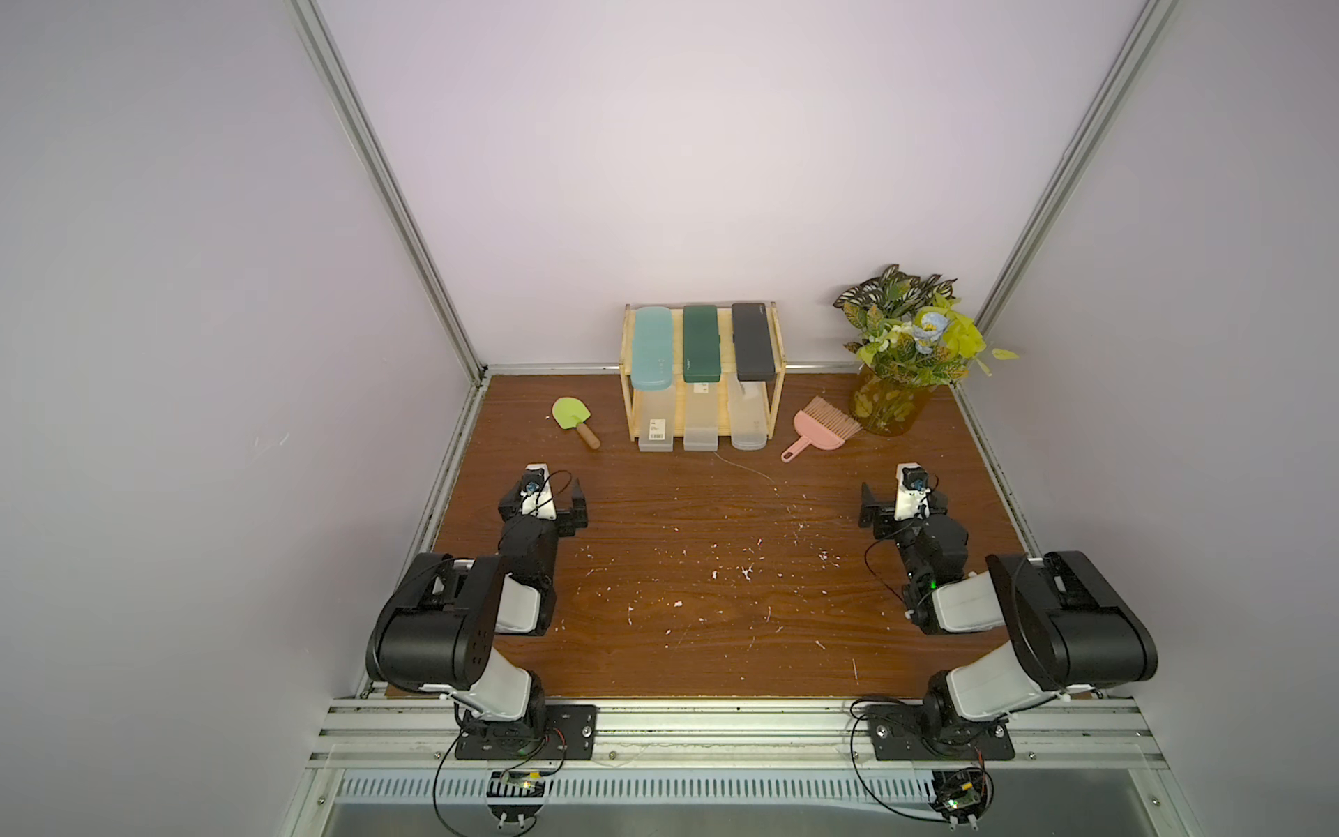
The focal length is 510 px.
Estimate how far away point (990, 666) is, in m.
0.580
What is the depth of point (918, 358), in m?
0.986
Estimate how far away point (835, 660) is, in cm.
81.3
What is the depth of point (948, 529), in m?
0.712
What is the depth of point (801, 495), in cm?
101.4
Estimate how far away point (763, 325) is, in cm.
99.2
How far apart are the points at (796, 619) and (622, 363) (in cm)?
54.2
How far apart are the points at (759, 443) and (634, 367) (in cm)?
31.3
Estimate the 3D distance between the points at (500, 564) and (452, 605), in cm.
6.8
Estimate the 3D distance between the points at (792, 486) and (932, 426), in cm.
36.8
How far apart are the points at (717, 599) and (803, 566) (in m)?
0.169
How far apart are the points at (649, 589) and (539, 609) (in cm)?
23.8
